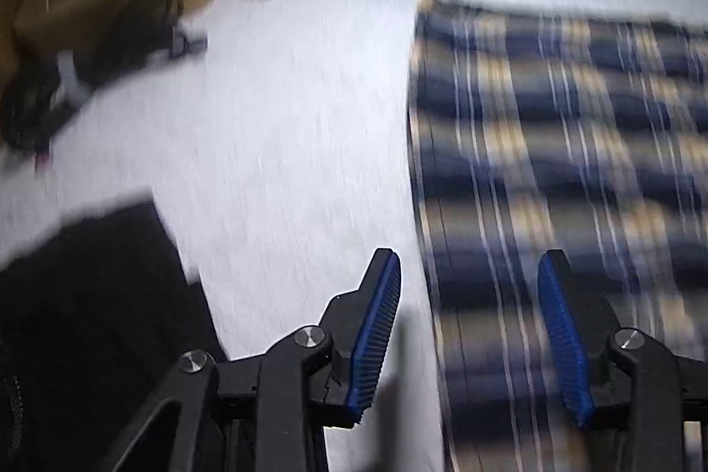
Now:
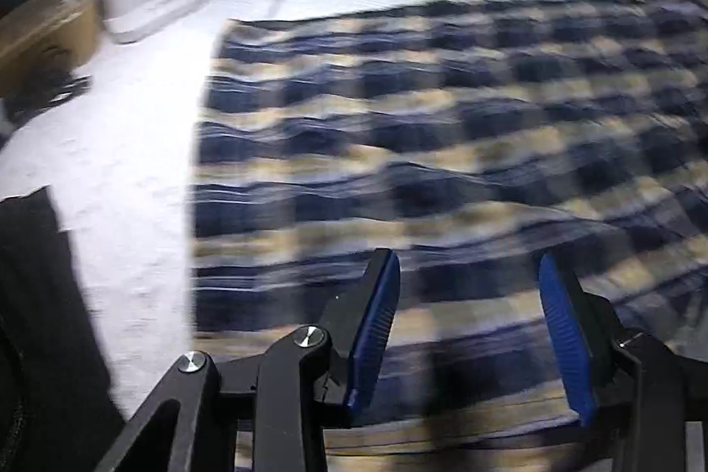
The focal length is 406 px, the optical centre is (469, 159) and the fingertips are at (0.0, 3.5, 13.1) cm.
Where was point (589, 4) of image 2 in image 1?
out of view
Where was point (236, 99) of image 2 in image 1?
[451, 95]
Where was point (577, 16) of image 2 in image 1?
out of view
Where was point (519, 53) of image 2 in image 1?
out of view
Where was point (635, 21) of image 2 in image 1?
out of view
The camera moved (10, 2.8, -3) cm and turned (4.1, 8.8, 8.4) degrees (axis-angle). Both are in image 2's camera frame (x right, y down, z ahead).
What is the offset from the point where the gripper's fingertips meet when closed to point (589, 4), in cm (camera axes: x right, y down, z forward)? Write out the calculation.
Match in image 1: out of view, so can't triangulate
Depth by eye ≈ 31.1 cm
Right of the camera ≈ 10.0 cm
Down from the camera ≈ -13.0 cm
Offset = (right, down, depth) − fingertips = (10.0, -13.0, 31.1) − (0.0, 3.5, 13.1) = (10.0, -16.5, 18.0) cm
Would the fingertips close on that exact spot? no
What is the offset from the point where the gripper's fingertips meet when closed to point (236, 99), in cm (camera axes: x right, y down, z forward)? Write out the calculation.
Match in image 1: (451, 95)
Lens distortion: too large to triangulate
Depth by eye ≈ 20.8 cm
Right of the camera ≈ -13.7 cm
Down from the camera ≈ -3.6 cm
Offset = (right, down, depth) − fingertips = (-13.7, -3.6, 20.8) − (0.0, 3.5, 13.1) = (-13.7, -7.1, 7.7) cm
Would the fingertips close on that exact spot? no
